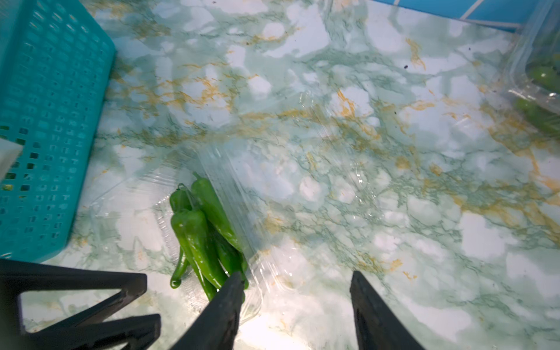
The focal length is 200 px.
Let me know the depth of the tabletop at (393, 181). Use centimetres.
Approximately 22.1 cm.
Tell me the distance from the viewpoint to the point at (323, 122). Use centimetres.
Approximately 23.9 cm.
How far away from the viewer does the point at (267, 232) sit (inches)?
Approximately 8.9 in.
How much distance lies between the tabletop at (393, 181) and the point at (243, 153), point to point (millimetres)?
Approximately 179 mm.
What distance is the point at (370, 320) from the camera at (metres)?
Approximately 0.070 m.
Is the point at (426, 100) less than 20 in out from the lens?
Yes.
